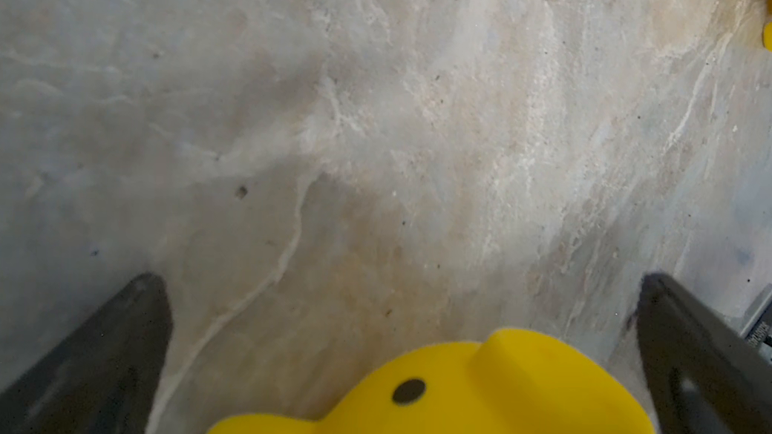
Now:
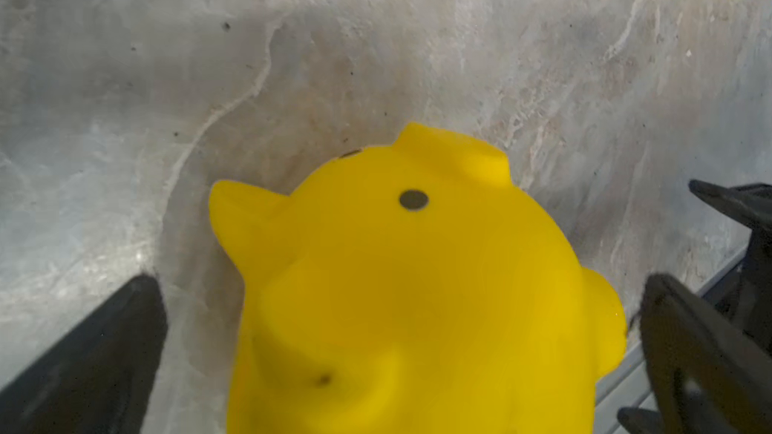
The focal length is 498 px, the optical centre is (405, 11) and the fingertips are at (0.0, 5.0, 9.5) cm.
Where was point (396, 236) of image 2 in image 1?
out of view
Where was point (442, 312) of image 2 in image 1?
out of view
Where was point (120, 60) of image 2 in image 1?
[72, 275]
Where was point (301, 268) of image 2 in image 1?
out of view
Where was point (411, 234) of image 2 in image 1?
out of view
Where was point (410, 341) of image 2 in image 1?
out of view
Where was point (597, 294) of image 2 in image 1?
out of view
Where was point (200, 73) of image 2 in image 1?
[199, 266]
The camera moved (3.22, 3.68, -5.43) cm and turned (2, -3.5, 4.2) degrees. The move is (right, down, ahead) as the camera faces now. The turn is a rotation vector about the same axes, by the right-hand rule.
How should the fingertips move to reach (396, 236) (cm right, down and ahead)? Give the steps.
Same point in image 1: out of view, so can't triangulate
Estimated depth ≈ 11.8 cm
Right of the camera ≈ -0.2 cm
Down from the camera ≈ 5.0 cm
From the fingertips = (right, down, depth) − fingertips = (-0.2, 5.0, 11.8) − (0.0, 5.0, 9.5) = (-0.2, 0.0, 2.3) cm
Between the fingers? no
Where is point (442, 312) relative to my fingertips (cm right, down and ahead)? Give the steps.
Same point in image 1: out of view, so can't triangulate
Estimated depth ≈ 10.7 cm
Right of the camera ≈ 0.8 cm
Down from the camera ≈ 6.1 cm
From the fingertips = (right, down, depth) − fingertips = (0.8, 6.1, 10.7) − (0.0, 5.0, 9.5) = (0.8, 1.1, 1.2) cm
Between the fingers? maybe
